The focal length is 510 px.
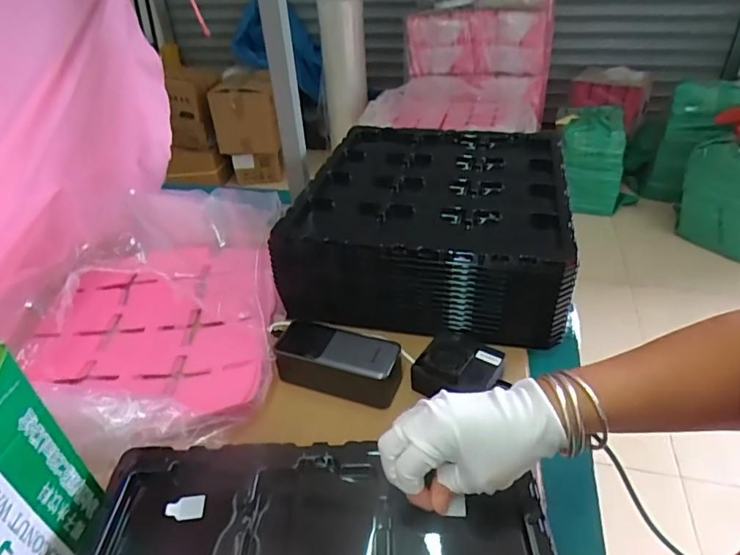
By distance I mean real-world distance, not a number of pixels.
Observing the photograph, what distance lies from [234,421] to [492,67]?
2.442 m

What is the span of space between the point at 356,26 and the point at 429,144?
4.788 ft

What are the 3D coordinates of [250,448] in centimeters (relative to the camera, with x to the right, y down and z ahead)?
(-9.8, 14.0, 41.8)

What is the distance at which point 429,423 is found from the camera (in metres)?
0.374

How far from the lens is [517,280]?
536 mm

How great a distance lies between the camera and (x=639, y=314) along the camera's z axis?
1863 millimetres

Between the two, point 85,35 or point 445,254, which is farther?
point 85,35

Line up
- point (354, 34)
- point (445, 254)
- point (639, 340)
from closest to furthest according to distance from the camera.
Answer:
point (445, 254) < point (639, 340) < point (354, 34)

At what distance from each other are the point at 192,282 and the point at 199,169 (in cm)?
205.3

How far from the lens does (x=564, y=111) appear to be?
7.708ft

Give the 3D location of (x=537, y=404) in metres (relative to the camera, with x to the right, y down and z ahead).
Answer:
(0.122, 0.093, 0.371)

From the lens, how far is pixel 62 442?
1.279ft

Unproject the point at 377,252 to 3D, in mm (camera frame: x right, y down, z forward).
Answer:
(8, -28, 559)

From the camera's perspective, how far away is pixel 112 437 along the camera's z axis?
45.2 centimetres

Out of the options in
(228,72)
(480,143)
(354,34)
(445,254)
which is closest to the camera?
(445,254)

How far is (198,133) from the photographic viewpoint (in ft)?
7.893

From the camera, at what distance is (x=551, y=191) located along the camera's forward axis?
65.5cm

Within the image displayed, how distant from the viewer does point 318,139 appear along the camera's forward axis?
2803 mm

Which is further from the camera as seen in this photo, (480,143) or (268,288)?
(480,143)

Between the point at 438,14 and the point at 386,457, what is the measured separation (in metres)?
2.520

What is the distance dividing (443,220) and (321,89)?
197.1cm

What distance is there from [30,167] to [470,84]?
7.437 ft

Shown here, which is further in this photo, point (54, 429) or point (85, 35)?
point (85, 35)
